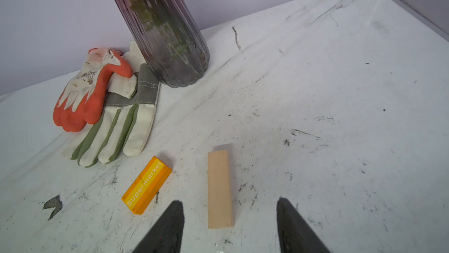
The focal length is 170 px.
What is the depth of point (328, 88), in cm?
24.3
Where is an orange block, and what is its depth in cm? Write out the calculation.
Pixel: (140, 194)
Edge pixels: (136, 178), (156, 193)
Span in the image = √((156 − 136)² + (193 − 178)²) = 25 px
Real span ≈ 3.1 cm
Depth = focal length × real span / span in the image = 170 × 3.1 / 25 = 21.1 cm
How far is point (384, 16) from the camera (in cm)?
28.9
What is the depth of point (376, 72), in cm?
24.1
